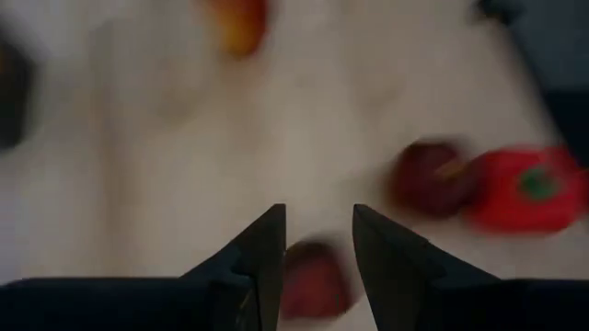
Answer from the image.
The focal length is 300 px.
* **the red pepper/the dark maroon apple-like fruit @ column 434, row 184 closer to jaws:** the dark maroon apple-like fruit
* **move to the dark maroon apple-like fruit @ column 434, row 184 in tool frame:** right by 0.086 m, down by 0.026 m, forward by 0.095 m
